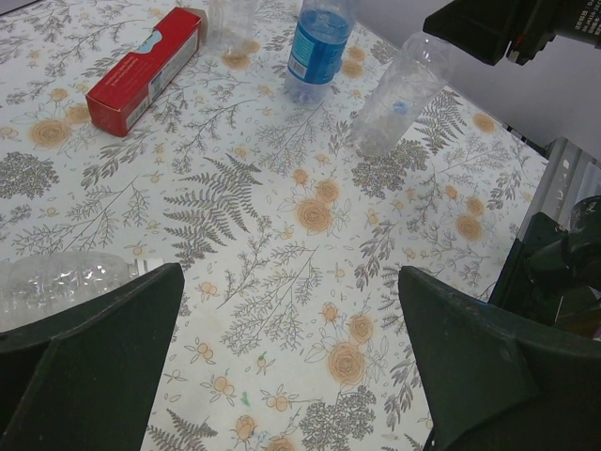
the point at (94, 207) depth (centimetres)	38.5
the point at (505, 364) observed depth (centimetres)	7.5
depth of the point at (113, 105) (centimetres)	39.0
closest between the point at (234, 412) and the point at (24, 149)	point at (234, 412)
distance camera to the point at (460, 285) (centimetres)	45.4
